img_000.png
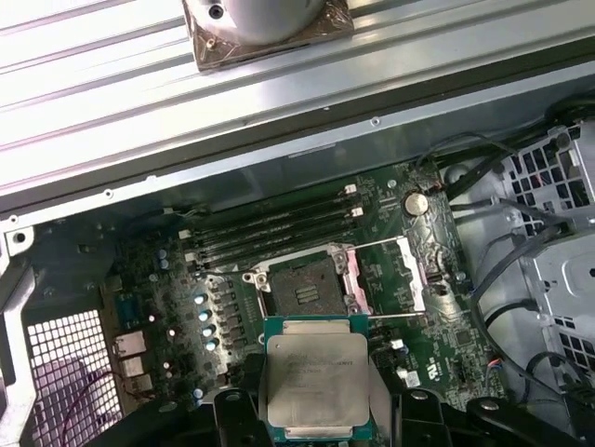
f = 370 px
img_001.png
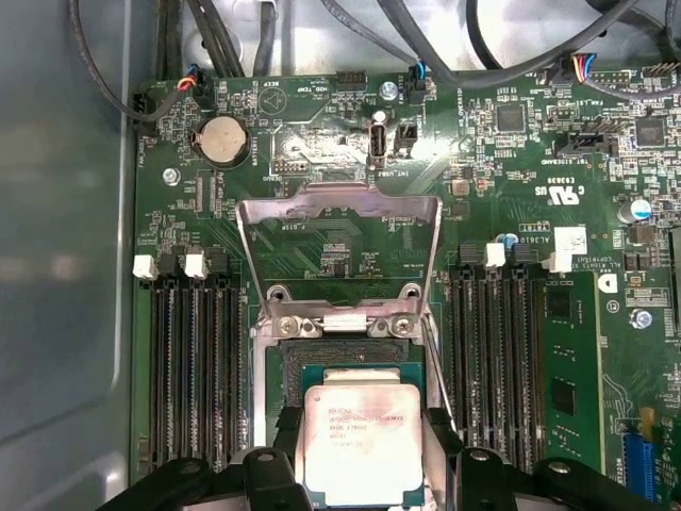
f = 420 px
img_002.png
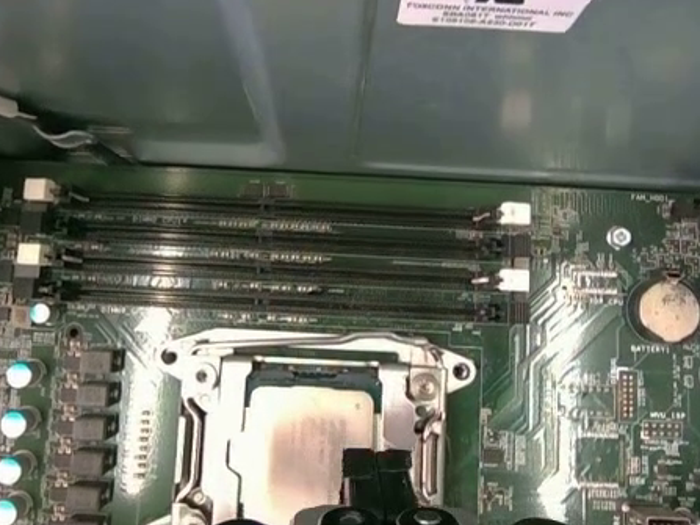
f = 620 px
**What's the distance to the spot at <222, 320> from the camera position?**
Roughly 20.2 cm.

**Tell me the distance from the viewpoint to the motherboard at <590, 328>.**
Somewhere near 20.6 cm.

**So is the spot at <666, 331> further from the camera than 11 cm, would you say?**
Yes

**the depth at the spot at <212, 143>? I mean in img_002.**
Depth: 19.4 cm.

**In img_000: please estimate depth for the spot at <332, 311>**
The camera is 31.9 cm from the spot at <332, 311>.

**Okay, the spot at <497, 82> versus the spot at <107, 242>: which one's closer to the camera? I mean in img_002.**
The spot at <497, 82> sits closer.

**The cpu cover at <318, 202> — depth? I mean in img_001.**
Maybe 17.9 cm.

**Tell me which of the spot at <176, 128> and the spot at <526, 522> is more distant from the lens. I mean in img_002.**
The spot at <176, 128>, by depth.

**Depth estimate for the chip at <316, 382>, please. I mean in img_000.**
About 15.4 cm.

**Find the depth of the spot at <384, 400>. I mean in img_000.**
12.5 cm or so.

